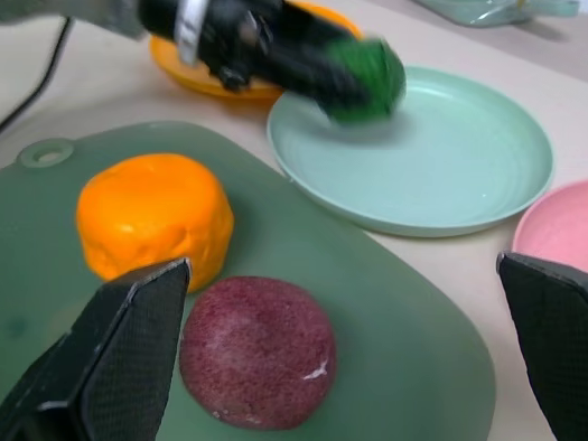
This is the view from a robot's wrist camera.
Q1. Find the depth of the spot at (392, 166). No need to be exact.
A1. Approx. 31 cm.

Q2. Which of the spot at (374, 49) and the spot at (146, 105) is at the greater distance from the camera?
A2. The spot at (146, 105).

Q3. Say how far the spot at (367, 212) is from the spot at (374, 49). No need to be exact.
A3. Approx. 10 cm.

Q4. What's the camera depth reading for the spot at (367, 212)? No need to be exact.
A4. Approx. 27 cm.

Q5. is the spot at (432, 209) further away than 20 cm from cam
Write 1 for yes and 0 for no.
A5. 1

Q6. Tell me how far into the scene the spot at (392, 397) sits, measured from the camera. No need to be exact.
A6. Approx. 19 cm.

